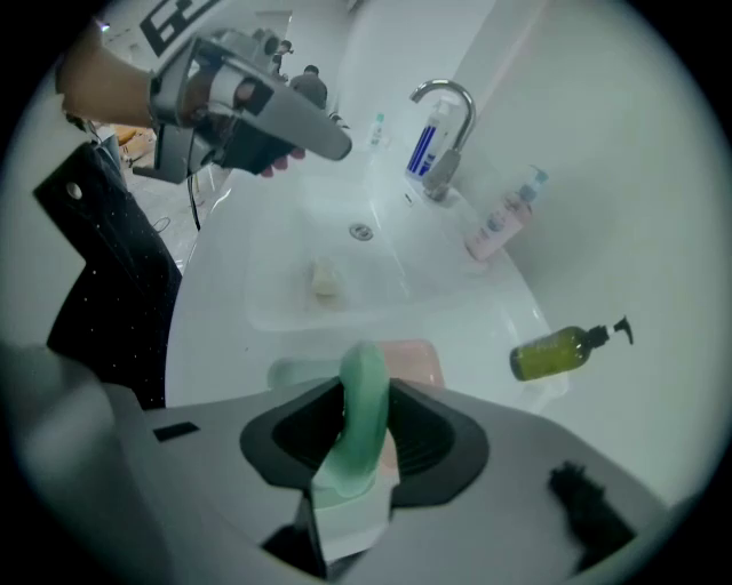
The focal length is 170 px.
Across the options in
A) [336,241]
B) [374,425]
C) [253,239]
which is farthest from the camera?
[336,241]

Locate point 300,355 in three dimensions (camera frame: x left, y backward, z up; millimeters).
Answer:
(63, -150, -59)

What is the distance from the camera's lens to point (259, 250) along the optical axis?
0.226 meters

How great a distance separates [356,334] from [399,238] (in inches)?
12.75

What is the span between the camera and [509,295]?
274 mm

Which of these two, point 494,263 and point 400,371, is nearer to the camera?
point 400,371

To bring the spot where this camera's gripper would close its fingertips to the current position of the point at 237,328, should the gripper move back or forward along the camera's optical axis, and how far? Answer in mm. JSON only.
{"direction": "forward", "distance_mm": 37}

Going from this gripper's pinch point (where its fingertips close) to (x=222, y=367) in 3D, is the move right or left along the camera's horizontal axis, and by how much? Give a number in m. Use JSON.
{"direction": "left", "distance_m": 0.119}

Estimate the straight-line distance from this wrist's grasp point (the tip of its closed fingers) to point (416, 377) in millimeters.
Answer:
80

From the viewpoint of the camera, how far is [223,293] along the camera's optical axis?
15.1cm

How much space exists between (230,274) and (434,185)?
1.306 ft

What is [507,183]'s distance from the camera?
385mm

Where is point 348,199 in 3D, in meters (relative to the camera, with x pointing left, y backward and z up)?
(0.064, -0.517, 0.308)

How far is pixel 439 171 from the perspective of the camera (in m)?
0.290

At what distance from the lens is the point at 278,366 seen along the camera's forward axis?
0.137m

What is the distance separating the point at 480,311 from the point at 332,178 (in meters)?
0.606

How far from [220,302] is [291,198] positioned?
399mm

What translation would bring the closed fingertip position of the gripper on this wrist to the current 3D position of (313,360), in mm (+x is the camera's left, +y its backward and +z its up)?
(43, -43, -9)

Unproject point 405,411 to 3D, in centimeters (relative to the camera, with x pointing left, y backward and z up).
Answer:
(-1.9, -7.7, -6.1)

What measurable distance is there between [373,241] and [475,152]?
506 mm

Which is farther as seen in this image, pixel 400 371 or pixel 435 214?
pixel 435 214

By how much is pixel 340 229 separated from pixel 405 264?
20.1cm

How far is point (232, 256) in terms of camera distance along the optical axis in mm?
175

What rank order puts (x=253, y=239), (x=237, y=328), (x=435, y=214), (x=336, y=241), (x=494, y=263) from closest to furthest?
(x=237, y=328) < (x=253, y=239) < (x=494, y=263) < (x=435, y=214) < (x=336, y=241)

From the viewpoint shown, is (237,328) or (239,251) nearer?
(237,328)

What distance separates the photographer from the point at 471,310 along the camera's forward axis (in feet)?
0.870

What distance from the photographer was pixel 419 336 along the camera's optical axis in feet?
0.669
